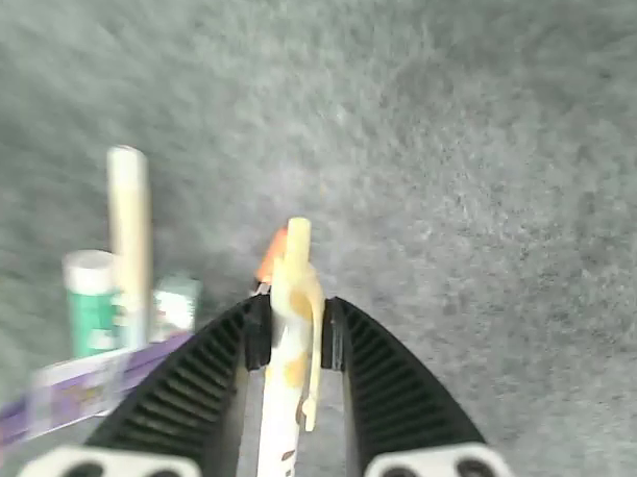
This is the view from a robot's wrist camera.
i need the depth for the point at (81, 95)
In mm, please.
193
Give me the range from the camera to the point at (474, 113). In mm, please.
185
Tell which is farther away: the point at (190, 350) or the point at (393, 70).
point at (393, 70)
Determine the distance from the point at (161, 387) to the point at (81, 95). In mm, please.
148
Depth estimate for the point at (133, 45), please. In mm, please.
185
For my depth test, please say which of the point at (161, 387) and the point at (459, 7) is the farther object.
point at (459, 7)
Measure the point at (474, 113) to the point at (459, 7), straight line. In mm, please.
39
